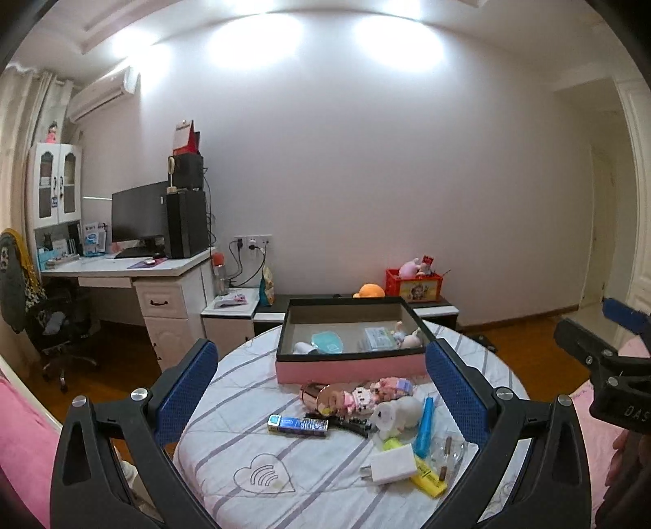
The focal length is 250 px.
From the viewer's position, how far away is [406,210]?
1.534m

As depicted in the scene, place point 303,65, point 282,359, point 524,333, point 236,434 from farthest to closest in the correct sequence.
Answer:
point 524,333
point 303,65
point 282,359
point 236,434

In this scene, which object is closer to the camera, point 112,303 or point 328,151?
point 328,151

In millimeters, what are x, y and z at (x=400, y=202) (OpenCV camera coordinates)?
(520, -423, 1519)

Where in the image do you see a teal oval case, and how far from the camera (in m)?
(328,342), 0.444 m

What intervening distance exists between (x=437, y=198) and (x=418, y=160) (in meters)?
0.284

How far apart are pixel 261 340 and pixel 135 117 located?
2.014 meters

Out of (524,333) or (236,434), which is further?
(524,333)

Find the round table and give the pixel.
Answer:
(228, 460)

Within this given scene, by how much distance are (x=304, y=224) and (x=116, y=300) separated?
1.784 m

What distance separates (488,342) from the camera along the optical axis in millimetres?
1562

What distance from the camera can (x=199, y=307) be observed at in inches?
49.47

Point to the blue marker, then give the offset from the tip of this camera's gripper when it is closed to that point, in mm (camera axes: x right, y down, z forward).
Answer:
(424, 427), offset (135, 170, 122)

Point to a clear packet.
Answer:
(381, 338)

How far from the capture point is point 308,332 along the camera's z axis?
1.802 ft

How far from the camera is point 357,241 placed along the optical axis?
1.571m

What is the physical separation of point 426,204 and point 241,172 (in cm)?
121.1

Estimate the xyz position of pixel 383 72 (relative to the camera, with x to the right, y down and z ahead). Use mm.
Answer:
(436, -1335, 1288)

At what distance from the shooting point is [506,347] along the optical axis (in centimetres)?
147.2

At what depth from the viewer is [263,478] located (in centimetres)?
20.3

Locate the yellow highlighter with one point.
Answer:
(427, 474)

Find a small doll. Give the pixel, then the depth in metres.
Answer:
[407,338], 0.440 metres

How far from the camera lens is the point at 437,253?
1.609 metres
